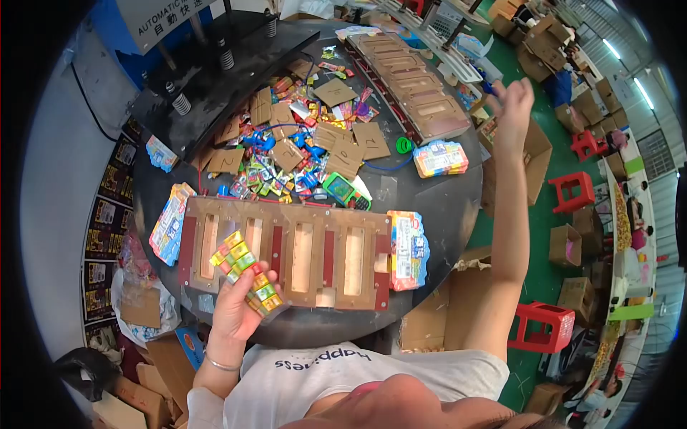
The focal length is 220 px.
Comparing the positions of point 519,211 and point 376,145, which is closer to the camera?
point 519,211

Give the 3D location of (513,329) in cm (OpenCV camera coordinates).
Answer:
(123.0, 90.5, 126.0)

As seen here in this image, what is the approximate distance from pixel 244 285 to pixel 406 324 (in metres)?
0.82

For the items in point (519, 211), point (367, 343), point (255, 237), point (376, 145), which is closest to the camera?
point (519, 211)

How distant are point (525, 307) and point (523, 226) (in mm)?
1672

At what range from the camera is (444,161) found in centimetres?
49.8

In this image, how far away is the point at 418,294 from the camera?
0.46 metres

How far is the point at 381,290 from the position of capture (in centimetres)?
38.9

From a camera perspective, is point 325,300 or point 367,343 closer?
point 325,300

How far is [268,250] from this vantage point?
0.37m

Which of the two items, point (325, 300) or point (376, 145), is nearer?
point (325, 300)

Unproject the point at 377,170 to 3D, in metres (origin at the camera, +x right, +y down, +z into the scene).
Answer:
(0.043, -0.105, 0.492)

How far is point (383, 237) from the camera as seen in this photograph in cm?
40.8

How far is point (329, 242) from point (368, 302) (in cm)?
13.1

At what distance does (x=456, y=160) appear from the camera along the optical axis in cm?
50.5

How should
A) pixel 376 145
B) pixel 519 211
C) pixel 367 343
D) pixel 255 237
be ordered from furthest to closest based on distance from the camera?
pixel 367 343
pixel 376 145
pixel 255 237
pixel 519 211

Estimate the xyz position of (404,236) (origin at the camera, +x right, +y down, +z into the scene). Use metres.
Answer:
(0.093, 0.042, 0.442)

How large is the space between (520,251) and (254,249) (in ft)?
1.54

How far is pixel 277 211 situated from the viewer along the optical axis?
1.245 ft

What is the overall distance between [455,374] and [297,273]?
312 mm

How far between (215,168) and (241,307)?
13.00 inches

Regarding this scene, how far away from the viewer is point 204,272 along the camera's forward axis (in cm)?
33.9

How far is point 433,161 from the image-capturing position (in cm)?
49.2
